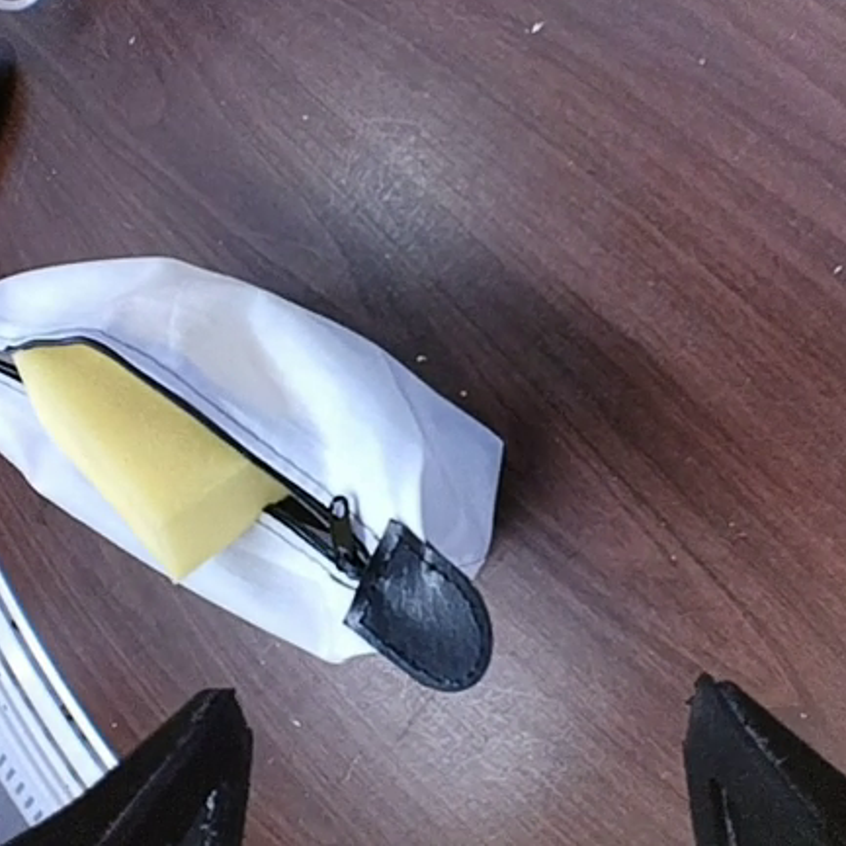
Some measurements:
Excluding the object nearer the left edge of the view, which one remains, the yellow sponge block located at (186, 493) or the white pouch? Answer: the white pouch
To approach the yellow sponge block located at (186, 493) from the side away from the white pouch, do I come in from the left or right, in the camera view? Answer: left
